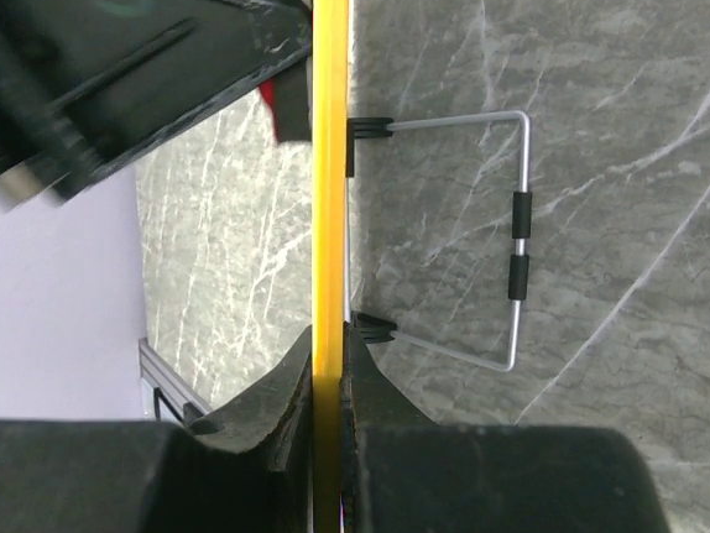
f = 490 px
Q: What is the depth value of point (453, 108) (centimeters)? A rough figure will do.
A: around 30cm
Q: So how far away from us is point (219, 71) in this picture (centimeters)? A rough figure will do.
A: around 15cm
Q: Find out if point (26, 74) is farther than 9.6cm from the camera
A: yes
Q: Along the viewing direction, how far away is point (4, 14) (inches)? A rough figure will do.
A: around 5in
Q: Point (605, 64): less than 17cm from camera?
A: no
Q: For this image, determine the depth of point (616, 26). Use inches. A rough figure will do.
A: around 9in
